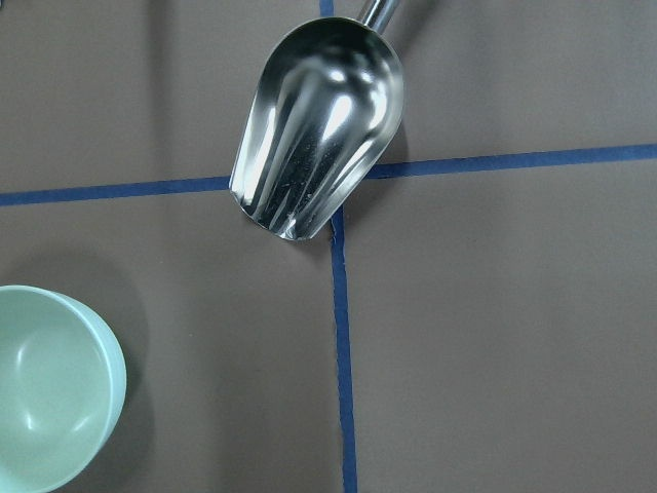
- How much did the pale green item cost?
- Can't tell from the photo.
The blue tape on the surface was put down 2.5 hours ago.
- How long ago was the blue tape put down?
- 2.5 hours ago
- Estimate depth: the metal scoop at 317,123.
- roughly 12.6 inches
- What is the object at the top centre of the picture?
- It is a shiny metal scoop.
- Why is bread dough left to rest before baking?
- So that it can rise.
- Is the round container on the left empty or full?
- It looks empty.
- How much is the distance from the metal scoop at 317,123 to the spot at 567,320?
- roughly 8.5 inches
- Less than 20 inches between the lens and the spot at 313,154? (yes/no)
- yes
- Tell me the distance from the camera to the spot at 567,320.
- roughly 12.7 inches
